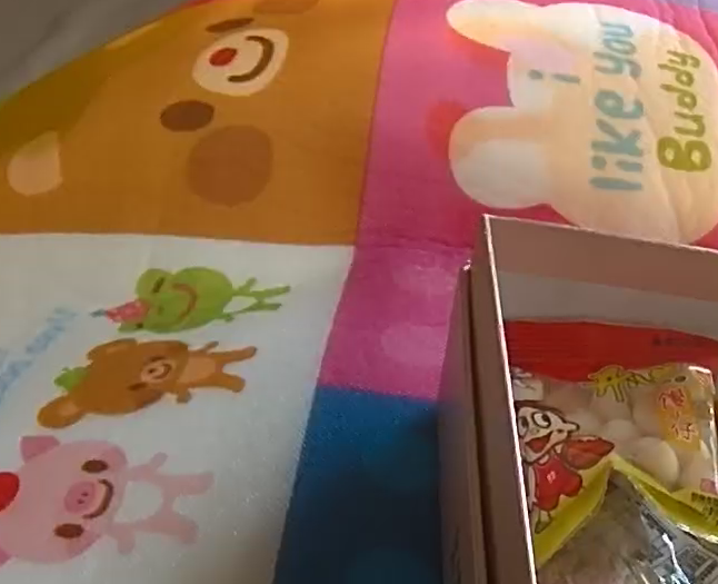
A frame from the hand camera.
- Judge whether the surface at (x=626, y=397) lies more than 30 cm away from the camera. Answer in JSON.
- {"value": false}
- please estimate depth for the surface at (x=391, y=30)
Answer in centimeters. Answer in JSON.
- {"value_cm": 38.6}
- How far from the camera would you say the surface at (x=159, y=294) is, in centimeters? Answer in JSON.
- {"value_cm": 32.8}
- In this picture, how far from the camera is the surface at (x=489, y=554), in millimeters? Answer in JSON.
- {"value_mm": 127}
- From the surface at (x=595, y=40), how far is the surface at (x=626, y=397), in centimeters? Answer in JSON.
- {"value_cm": 24.1}
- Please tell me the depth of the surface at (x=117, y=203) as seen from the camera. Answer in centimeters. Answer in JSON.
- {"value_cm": 34.3}
